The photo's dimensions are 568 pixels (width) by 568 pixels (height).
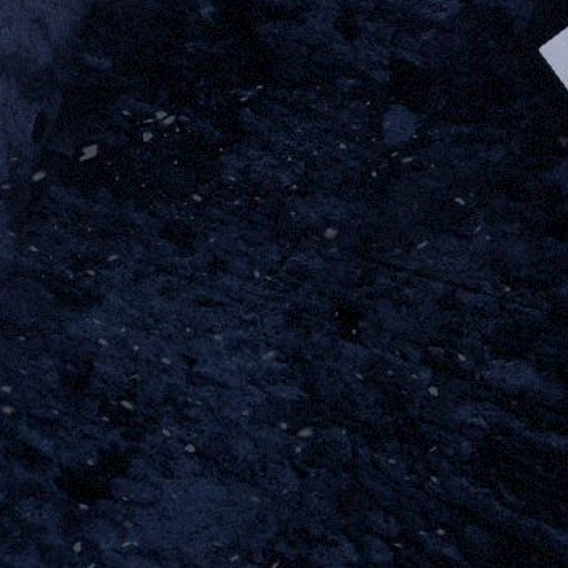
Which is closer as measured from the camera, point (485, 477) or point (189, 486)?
point (485, 477)

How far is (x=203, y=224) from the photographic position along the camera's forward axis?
3.04 m

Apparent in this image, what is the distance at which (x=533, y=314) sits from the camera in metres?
2.54

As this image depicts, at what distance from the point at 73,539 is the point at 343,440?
179 cm

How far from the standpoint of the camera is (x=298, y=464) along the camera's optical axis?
302cm

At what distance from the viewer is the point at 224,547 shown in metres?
3.05

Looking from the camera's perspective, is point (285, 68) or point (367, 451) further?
point (285, 68)

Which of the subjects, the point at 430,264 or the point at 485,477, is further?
the point at 430,264

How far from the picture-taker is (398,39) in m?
3.11

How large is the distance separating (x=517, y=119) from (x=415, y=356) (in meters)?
1.28

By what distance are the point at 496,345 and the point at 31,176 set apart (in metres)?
2.65

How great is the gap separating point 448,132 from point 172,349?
196cm

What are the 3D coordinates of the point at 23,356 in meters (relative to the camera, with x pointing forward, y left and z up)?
(2.98, 1.61, -0.45)

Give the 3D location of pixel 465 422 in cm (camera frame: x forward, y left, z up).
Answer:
(260, -87, -68)

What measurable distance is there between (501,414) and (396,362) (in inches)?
21.9

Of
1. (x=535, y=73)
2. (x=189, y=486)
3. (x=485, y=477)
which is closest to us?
(x=485, y=477)

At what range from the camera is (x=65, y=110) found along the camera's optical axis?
299 cm

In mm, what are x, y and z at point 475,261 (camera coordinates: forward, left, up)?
(2714, -932, 102)

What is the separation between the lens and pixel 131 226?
9.90ft

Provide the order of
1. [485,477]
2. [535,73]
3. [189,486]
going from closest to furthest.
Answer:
[485,477], [535,73], [189,486]

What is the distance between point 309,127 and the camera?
3080 millimetres

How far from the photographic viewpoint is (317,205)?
308 centimetres

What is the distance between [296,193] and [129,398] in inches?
62.3
